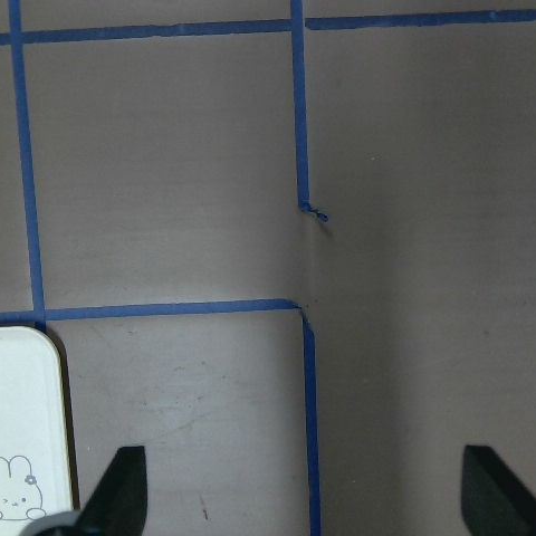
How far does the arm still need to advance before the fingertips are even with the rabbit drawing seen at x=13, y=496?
0.295 m.

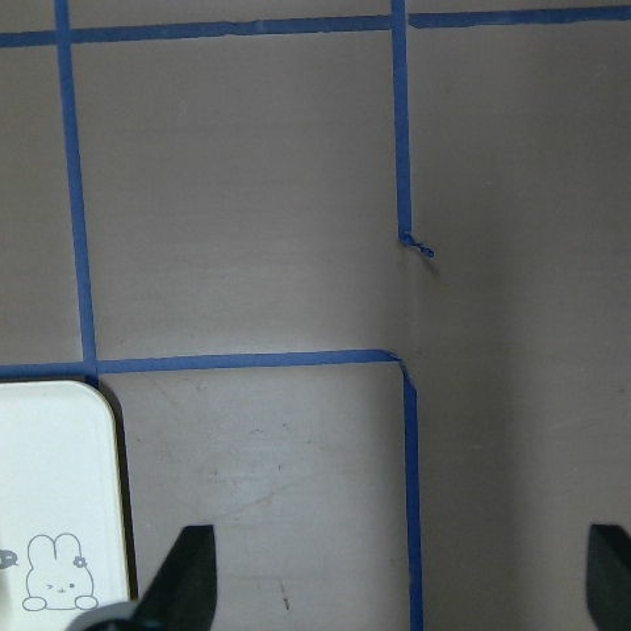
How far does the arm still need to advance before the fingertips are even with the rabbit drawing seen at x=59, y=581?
0.294 m.

